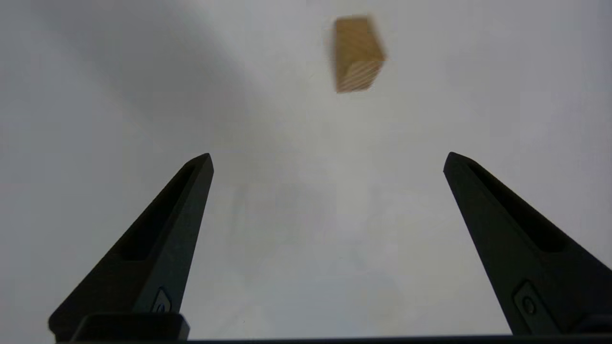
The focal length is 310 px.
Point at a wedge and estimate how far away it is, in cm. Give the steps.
Location: (357, 53)
Edges: (332, 56), (384, 51)
Apparent span = √((384 - 332)² + (56 - 51)²) = 52 px
Real span ≈ 3.6 cm
Distance from the camera = focal length × real span / apparent span = 310 × 3.6 / 52 = 21.5 cm
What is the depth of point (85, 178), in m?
0.195
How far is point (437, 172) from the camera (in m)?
0.287
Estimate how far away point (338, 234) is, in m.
0.280
